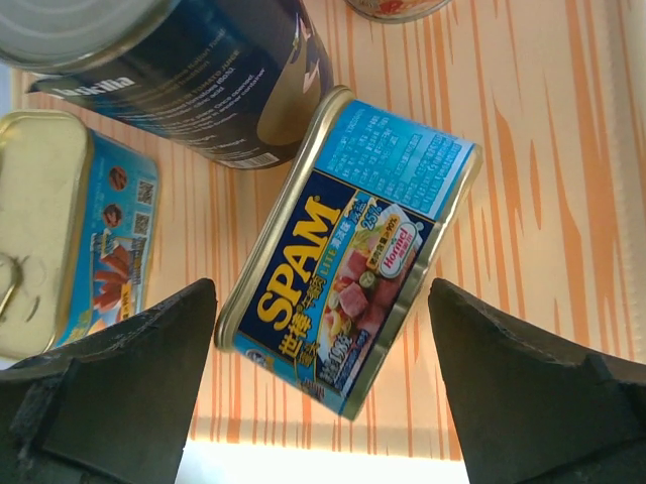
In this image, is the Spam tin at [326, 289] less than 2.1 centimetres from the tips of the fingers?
no
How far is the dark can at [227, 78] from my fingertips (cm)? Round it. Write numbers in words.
eight centimetres
